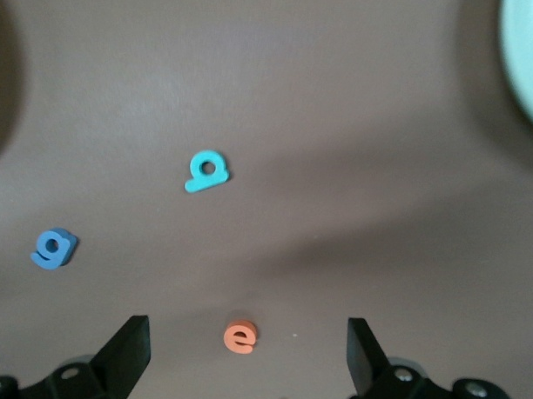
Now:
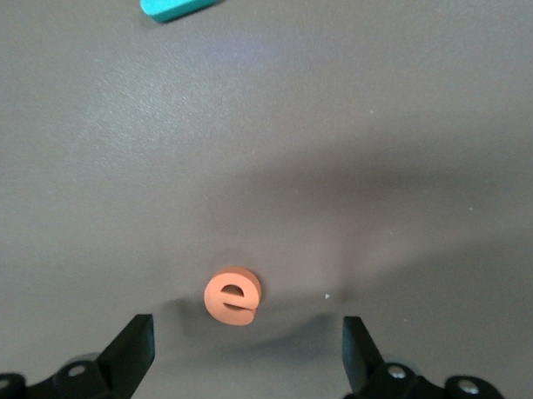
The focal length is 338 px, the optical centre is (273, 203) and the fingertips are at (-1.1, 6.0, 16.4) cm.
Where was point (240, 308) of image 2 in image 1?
[244, 344]
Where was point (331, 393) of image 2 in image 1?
[310, 388]
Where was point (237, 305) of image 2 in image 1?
[243, 342]
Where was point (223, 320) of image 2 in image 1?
[234, 350]
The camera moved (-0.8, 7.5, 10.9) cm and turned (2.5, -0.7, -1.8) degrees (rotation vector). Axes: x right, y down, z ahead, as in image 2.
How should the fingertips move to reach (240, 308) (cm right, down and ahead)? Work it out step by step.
Match in image 1: (244, 344)
Lens distortion: small
With the camera's turn undone = (244, 344) rotated by (-2.5, 0.7, 1.8) degrees = (243, 361)
Disparity in y = 361 - 308 = 53 px
Pixels from centre = 361 - 203 = 158 px
Depth = (focal length * move down - pixels from centre * move ahead) / disparity = (338 * 7.5 - 158 * 10.9) / 53 = (2535 - 1722.2) / 53 = 812.8 / 53 = 15.3 cm
Right of the camera = (x - centre x) * depth / focal length = (240 - 273) * 15.3 / 338 = -1.5 cm
Down from the camera = (y - centre y) * depth / focal length = (308 - 203) * 15.3 / 338 = 4.8 cm
Offset = (right, down, depth) - fingertips = (-1.5, 4.8, 15.3) - (-1.1, 6.0, 16.4) = (-0.4, -1.2, -1.1) cm
If I closed now, would that point be between the fingertips? maybe
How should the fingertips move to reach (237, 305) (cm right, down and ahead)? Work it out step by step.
Match in image 1: (243, 342)
Lens distortion: small
With the camera's turn undone = (243, 342) rotated by (-2.5, 0.7, 1.8) degrees = (242, 358)
Disparity in y = 358 - 305 = 53 px
Pixels from centre = 358 - 203 = 155 px
Depth = (focal length * move down - pixels from centre * move ahead) / disparity = (338 * 7.5 - 155 * 10.9) / 53 = (2535 - 1689.5) / 53 = 845.5 / 53 = 16.0 cm
Right of the camera = (x - centre x) * depth / focal length = (237 - 273) * 16.0 / 338 = -1.7 cm
Down from the camera = (y - centre y) * depth / focal length = (305 - 203) * 16.0 / 338 = 4.8 cm
Offset = (right, down, depth) - fingertips = (-1.7, 4.8, 16.0) - (-1.1, 6.0, 16.4) = (-0.6, -1.2, -0.4) cm
If I closed now, would that point be between the fingertips? maybe
